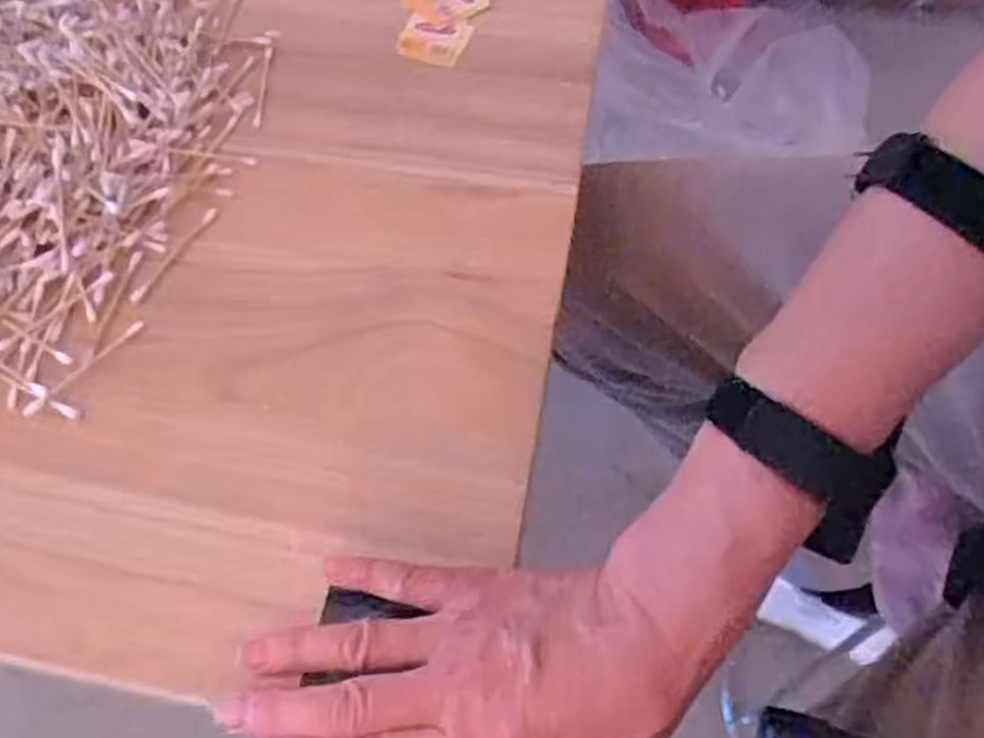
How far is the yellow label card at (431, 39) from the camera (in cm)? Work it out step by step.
Edge pixels: (397, 38), (468, 44)
True size: about 4.8 cm
Size in pixels = sqrt((468 - 397)^2 + (44 - 38)^2) = 71 px
Focal length: about 890 px
Distance from the camera = focal length * true size / size in pixels = 890 * 4.8 / 71 = 60.2 cm
